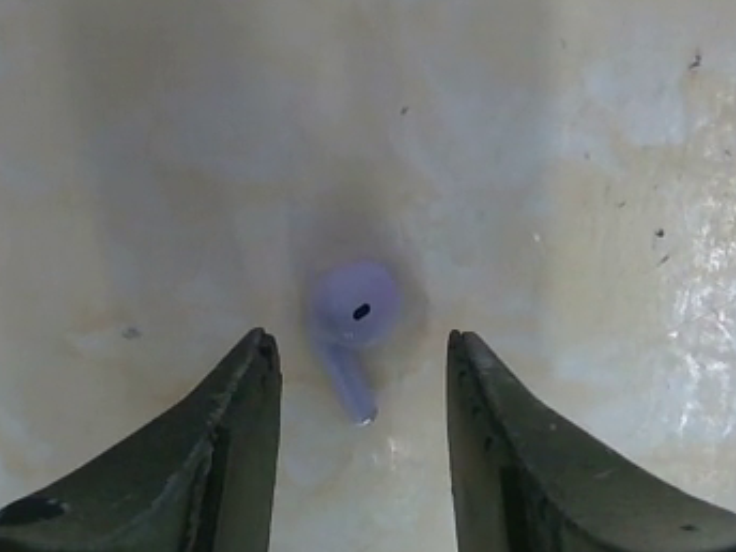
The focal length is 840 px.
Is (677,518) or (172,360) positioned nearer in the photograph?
(677,518)

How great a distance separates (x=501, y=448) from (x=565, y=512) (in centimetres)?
2.1

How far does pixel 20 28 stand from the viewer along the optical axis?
14.6 cm

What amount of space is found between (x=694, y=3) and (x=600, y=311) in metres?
0.059

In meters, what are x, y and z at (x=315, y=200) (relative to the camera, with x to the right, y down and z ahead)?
(-0.010, -0.014, 0.156)

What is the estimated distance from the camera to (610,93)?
15.1 cm

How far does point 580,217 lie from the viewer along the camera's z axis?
0.158 m

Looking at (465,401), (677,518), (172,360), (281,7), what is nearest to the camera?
(677,518)

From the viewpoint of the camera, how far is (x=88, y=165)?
153 millimetres

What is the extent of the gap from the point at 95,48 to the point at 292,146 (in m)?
0.039

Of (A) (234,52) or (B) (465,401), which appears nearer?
(B) (465,401)

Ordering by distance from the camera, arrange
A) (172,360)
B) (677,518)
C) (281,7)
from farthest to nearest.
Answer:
(172,360)
(281,7)
(677,518)

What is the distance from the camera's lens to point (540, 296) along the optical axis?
0.162 metres

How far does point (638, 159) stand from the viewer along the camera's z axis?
0.154 metres

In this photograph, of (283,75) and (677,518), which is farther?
(283,75)

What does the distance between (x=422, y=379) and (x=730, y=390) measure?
62 mm

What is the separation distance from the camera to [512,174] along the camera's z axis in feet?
0.508

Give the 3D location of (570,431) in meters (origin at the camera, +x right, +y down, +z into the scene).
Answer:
(0.024, 0.018, 0.100)

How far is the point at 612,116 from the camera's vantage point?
0.498ft

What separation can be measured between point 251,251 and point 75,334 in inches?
1.53

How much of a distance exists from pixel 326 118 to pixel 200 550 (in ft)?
0.299

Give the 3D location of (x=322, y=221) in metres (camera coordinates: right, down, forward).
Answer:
(-0.009, -0.010, 0.157)

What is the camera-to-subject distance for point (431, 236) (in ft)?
0.519
